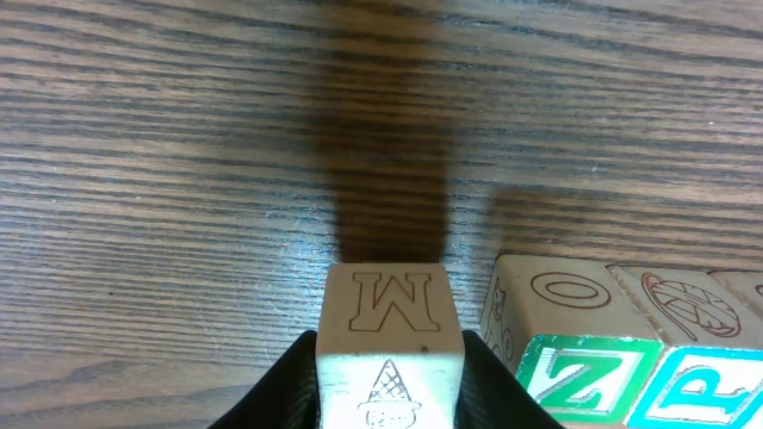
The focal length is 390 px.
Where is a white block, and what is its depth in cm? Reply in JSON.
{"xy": [390, 341], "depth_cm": 8.1}
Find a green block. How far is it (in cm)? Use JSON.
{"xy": [584, 373], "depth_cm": 8.8}
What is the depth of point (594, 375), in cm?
8.8
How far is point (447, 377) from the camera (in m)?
0.08
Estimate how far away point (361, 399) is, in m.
0.09
